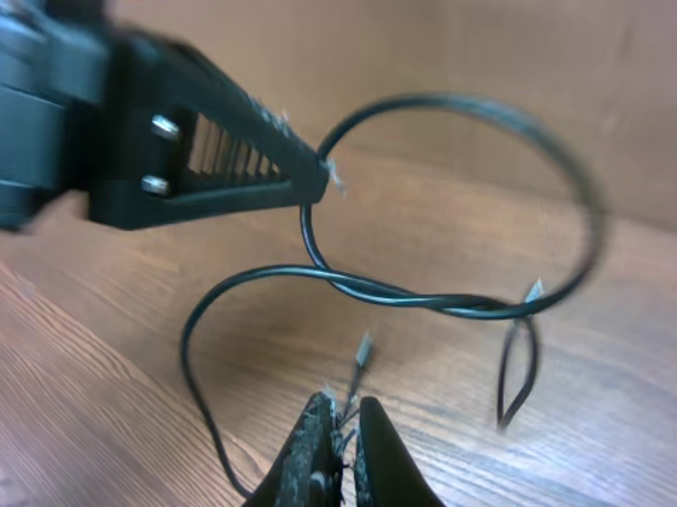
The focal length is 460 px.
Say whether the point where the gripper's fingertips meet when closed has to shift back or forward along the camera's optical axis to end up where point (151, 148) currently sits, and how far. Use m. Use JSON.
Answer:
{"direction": "forward", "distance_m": 0.068}

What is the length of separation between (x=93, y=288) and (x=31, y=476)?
0.227 m

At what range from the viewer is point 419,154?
0.559 meters

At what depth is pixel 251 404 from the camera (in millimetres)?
464

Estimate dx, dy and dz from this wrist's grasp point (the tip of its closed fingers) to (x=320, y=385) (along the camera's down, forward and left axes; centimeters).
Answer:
(9.6, 36.0, 2.0)

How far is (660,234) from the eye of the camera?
43.3 centimetres

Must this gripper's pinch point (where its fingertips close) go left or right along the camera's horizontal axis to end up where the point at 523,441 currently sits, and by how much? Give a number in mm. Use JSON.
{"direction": "right", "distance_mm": 153}

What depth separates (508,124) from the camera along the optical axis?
443 mm

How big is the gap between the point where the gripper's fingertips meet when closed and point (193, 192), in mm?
116

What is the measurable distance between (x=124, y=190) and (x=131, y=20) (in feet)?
2.122

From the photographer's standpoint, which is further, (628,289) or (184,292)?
(184,292)

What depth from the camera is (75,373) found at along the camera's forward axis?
548mm

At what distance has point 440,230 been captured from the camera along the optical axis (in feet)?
1.664

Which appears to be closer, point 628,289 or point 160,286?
point 628,289

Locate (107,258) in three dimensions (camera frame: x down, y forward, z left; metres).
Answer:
(0.007, 0.636, 0.316)

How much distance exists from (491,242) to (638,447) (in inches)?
8.78

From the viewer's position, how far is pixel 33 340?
0.598m

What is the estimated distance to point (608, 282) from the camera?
1.389 ft

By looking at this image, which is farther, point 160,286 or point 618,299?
point 160,286

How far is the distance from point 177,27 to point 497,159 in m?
0.465

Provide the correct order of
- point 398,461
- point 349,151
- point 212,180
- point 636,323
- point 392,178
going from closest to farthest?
point 398,461 → point 212,180 → point 636,323 → point 392,178 → point 349,151

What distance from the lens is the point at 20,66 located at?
128 millimetres

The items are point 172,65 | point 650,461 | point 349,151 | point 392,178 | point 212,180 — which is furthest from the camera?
point 349,151

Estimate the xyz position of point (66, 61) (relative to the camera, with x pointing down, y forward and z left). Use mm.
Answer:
(-54, 130, 76)

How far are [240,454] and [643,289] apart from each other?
41.0 centimetres

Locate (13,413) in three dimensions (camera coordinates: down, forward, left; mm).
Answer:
(187, 544, 380)

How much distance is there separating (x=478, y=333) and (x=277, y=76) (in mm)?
404
